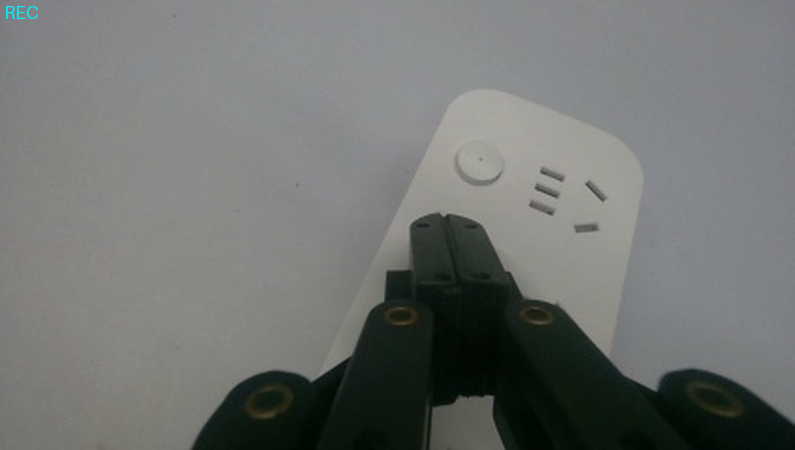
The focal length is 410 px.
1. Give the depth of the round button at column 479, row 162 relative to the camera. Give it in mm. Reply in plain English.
124 millimetres or so.
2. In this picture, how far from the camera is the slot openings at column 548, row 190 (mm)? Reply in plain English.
The slot openings at column 548, row 190 sits about 124 millimetres away.
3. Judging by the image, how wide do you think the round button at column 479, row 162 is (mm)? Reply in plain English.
Around 15 millimetres across.
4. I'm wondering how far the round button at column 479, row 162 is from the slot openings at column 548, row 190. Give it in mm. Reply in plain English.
They're about 23 millimetres apart.
